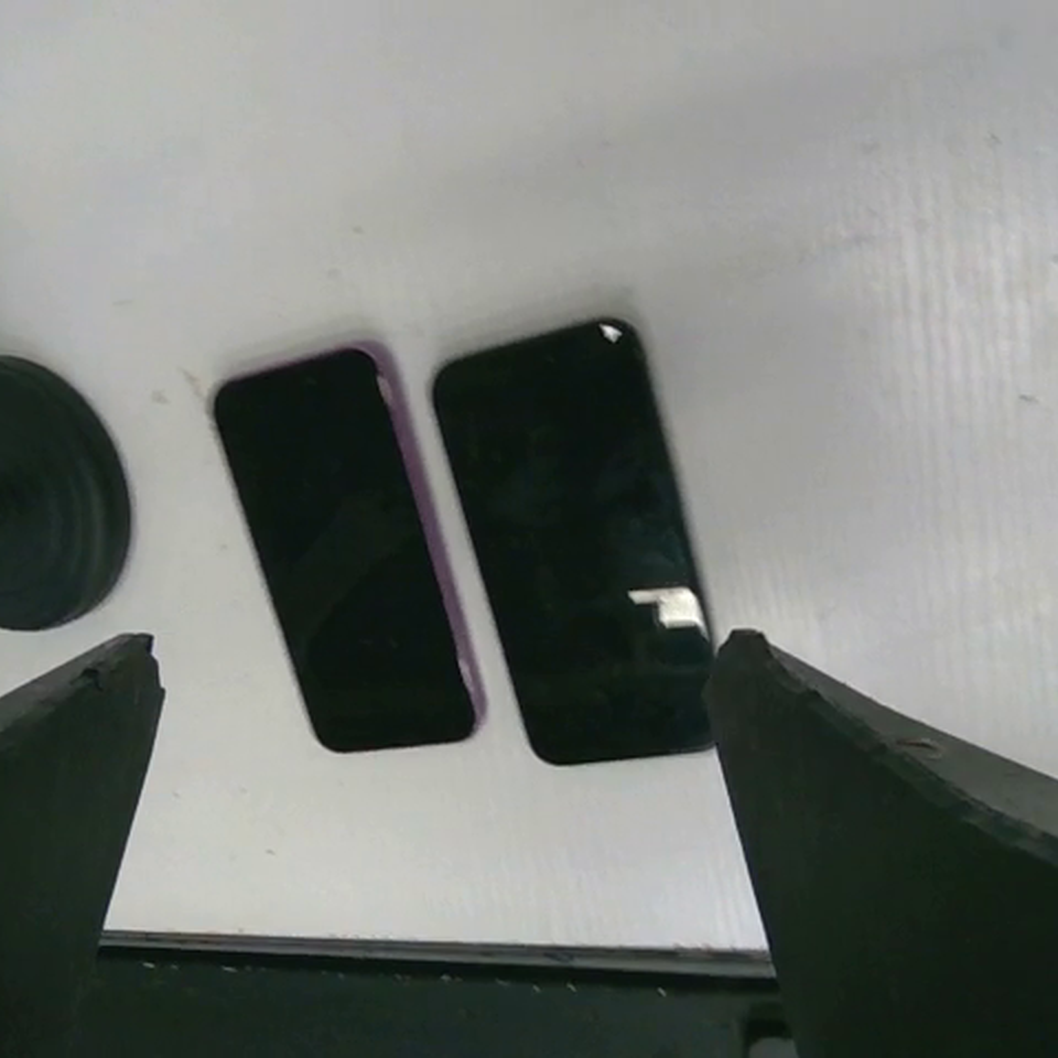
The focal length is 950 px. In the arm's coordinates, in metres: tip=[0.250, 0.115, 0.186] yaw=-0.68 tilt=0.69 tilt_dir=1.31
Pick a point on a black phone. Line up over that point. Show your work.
Black phone: pixel (545, 406)
Spot straight below the gripper: (614, 464)
Error right in the image ≈ -0.022 m
Error up in the image ≈ 0.018 m
Image right, in the arm's axes = (cos(yaw), sin(yaw)) = (cos(-0.68), sin(-0.68)) = (0.778, -0.629)
Image up, in the arm's axes = (-sin(yaw), cos(yaw)) = (0.629, 0.778)
Move = error right × image right + error up × image up = -0.022 × (0.778, -0.629) + 0.018 × (0.629, 0.778) = (-0.006, 0.028) m
Target = tip + move = (0.250, 0.115) + (-0.006, 0.028) = (0.244, 0.143) m
Distance to move = √((-0.006)² + 0.028²) = 0.029 m
Lined up to begin with (within 0.02 m)? 0.029 ≥ 0.02, so no
